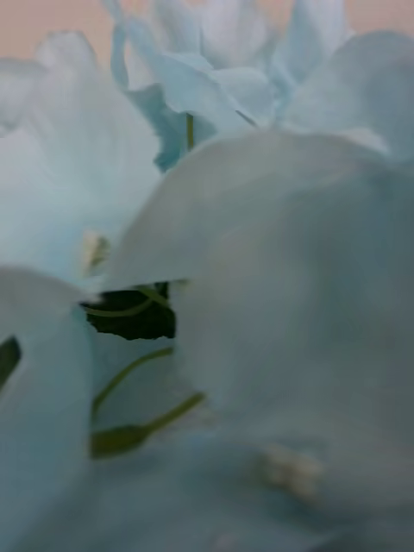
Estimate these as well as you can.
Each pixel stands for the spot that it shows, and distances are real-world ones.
[request] what is distance between the spot at pixel column 178, row 3 and the spot at pixel column 63, row 234
[reply] 10 centimeters.
[request] what is distance between the spot at pixel column 77, row 9 and the spot at pixel column 90, row 261
[reply] 10 centimeters.
[request] Is it more than 6 centimeters from the camera to the spot at pixel column 63, row 234? (yes/no)
[reply] Yes.
[request] Tell me the distance from the viewpoint to the spot at pixel column 77, row 9.
[reply] 13 centimeters.
